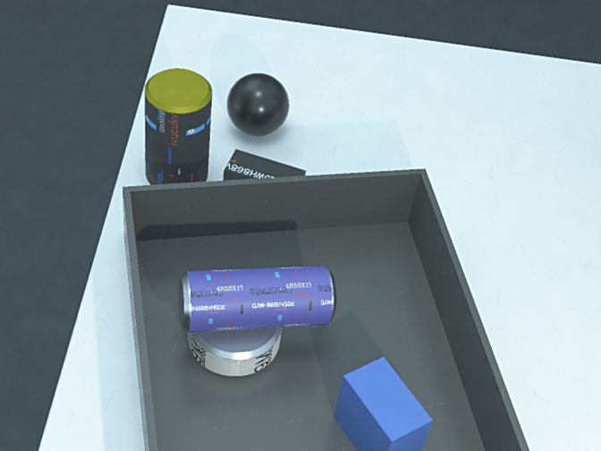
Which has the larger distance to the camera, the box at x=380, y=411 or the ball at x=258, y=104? ball
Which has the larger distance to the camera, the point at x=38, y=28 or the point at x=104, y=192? point at x=38, y=28
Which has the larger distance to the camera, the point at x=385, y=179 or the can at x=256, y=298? point at x=385, y=179
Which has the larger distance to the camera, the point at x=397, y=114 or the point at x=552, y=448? point at x=397, y=114
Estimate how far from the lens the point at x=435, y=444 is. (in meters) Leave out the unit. 0.906
